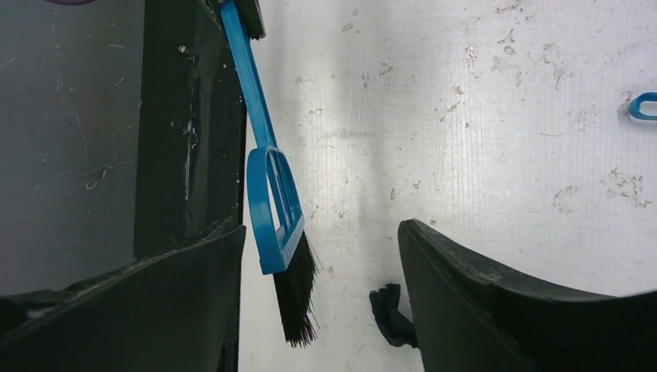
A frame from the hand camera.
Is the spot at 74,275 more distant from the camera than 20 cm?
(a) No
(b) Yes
b
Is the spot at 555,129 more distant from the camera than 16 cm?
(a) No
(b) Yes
b
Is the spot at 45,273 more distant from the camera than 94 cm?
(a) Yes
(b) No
b
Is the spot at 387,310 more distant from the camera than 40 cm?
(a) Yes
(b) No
b
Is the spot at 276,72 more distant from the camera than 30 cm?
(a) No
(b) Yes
b
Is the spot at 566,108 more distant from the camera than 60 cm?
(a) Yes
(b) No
b
